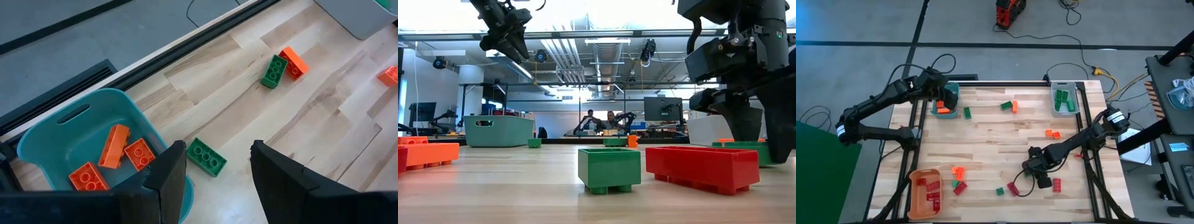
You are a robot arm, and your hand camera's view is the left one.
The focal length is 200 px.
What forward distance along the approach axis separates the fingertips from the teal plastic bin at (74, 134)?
0.179 m
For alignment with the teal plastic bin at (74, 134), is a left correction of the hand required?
Yes
